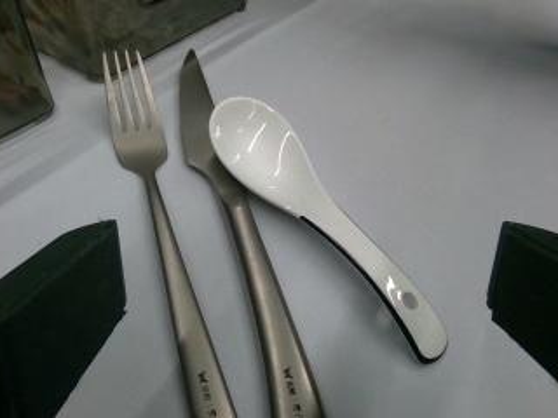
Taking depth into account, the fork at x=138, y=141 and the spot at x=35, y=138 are 4.8 cm apart.
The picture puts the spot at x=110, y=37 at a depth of 19.7 cm.
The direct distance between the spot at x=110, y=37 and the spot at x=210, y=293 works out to 14.9 cm.
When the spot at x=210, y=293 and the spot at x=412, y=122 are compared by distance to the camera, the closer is the spot at x=210, y=293.
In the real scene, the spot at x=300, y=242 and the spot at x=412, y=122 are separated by 11.8 cm, point to point.
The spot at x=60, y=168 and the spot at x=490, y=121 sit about 24.6 cm from each other.
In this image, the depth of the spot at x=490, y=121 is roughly 24.0 cm.
